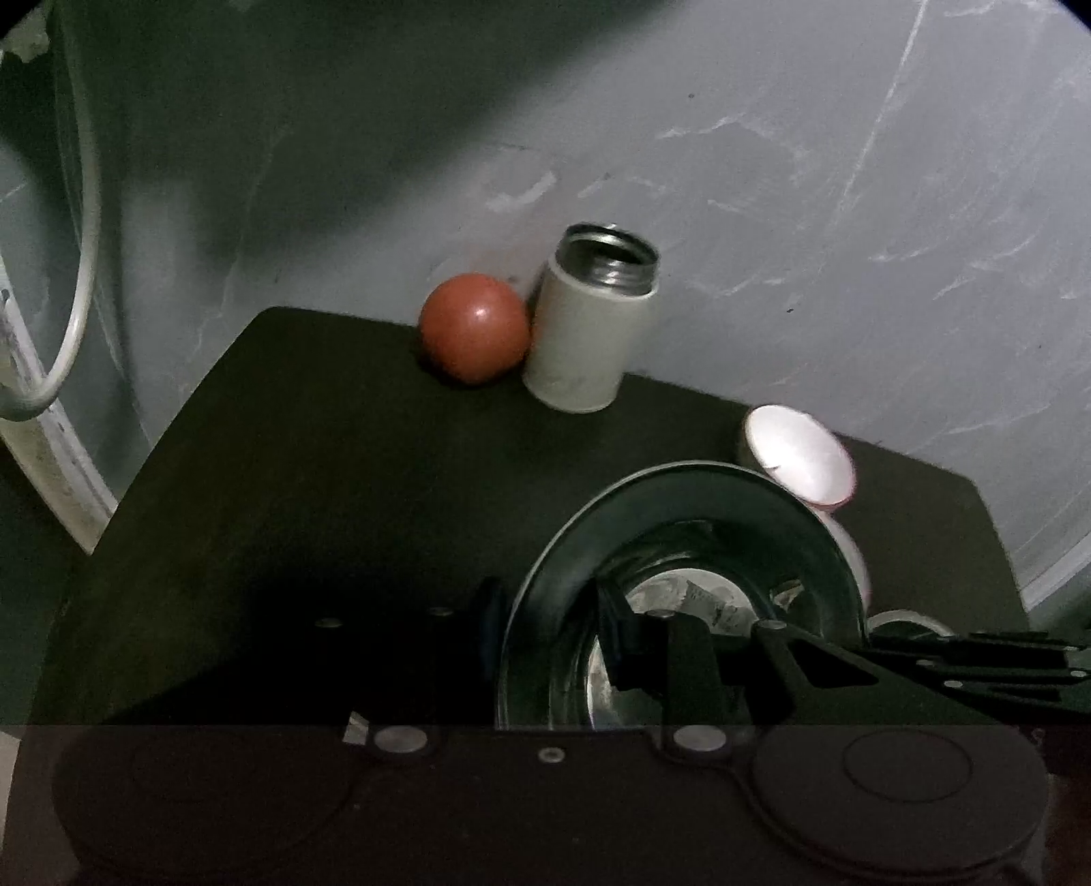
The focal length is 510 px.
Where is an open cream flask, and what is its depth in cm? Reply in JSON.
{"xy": [588, 327], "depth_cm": 27.5}
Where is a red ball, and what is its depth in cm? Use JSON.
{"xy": [474, 327], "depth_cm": 27.9}
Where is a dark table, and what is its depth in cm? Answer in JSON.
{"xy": [305, 477], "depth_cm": 24.2}
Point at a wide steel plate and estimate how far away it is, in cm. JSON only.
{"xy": [681, 504], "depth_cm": 17.0}
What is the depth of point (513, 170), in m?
0.268
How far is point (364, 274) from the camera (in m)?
0.322
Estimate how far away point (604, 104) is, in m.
0.233
